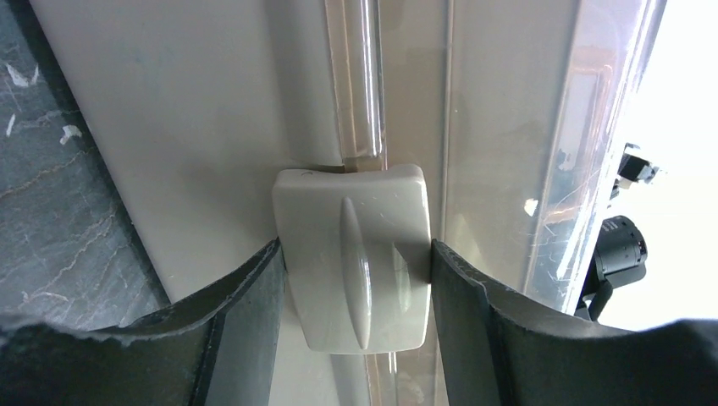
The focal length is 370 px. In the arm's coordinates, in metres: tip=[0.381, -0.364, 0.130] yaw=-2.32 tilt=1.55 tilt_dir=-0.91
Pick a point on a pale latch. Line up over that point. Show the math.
Pale latch: pixel (364, 271)
Going straight down, the gripper lands at: (103, 263)
Error right in the picture ≈ -0.002 m
Error up in the picture ≈ -0.010 m
Picture right, in the arm's axes = (cos(yaw), sin(yaw)) = (cos(-2.32), sin(-2.32)) = (-0.681, -0.732)
Picture up, in the arm's axes = (-sin(yaw), cos(yaw)) = (0.732, -0.681)
Move = error right * picture right + error up * picture up = -0.002 * (-0.681, -0.732) + (-0.010) * (0.732, -0.681) = (-0.006, 0.008) m
Target = tip + move = (0.381, -0.364) + (-0.006, 0.008) = (0.375, -0.356) m
Length of the move = sqrt((-0.006)^2 + 0.008^2) = 0.010 m
Lined up to begin with (within 0.02 m)? 0.010 < 0.02, so yes
